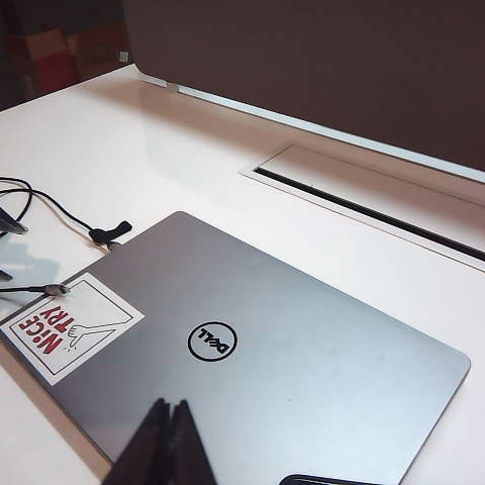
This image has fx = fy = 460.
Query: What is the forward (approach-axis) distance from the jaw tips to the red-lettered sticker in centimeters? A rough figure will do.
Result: 24 centimetres.
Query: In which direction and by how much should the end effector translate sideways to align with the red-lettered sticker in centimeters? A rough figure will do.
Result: Left: 12 centimetres.
